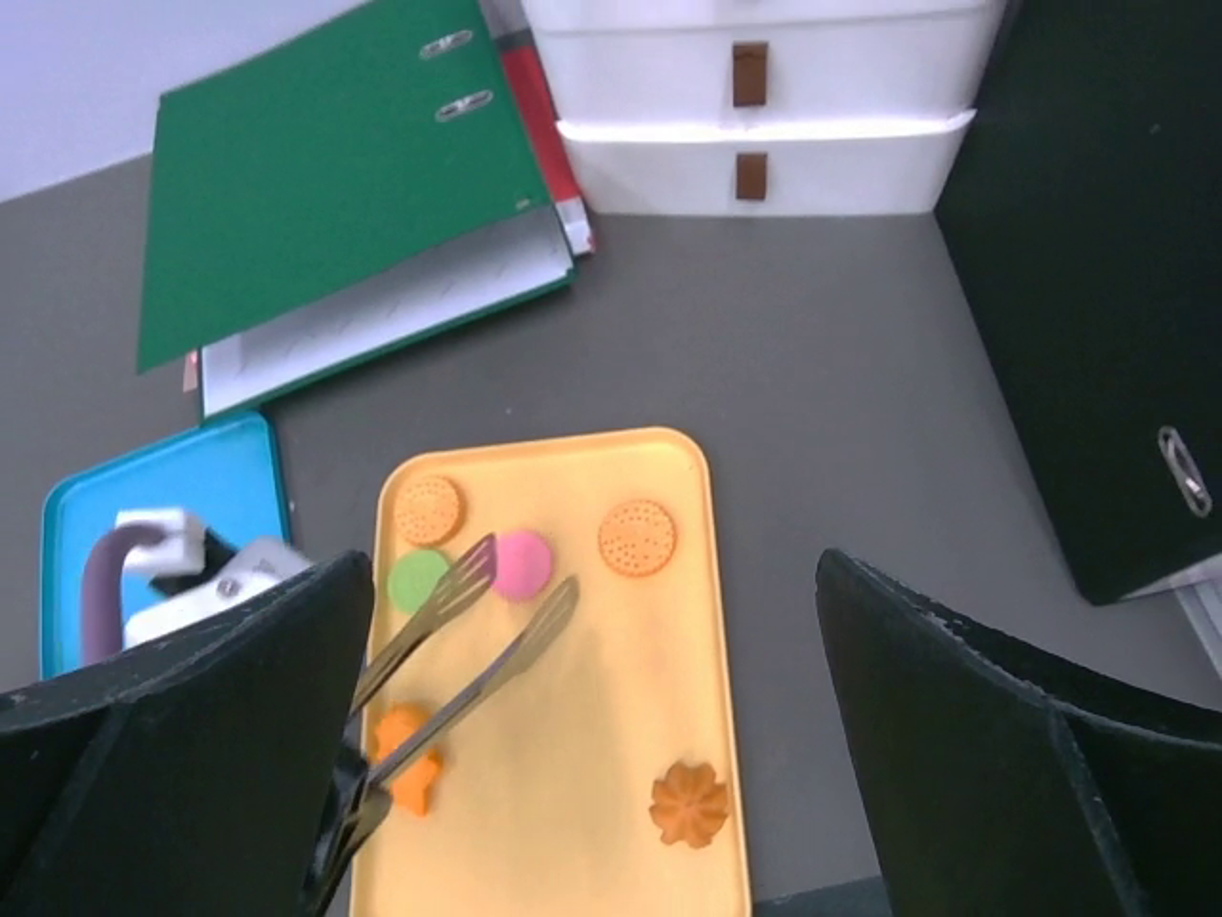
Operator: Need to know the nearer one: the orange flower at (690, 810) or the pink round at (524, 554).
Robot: The orange flower.
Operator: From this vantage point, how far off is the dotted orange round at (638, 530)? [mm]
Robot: 470 mm.
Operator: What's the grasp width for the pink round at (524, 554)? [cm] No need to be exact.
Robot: 3 cm.
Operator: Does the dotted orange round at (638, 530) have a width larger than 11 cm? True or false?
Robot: False.
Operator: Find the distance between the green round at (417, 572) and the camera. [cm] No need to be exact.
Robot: 48 cm.
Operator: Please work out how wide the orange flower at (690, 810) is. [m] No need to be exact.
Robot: 0.04 m.
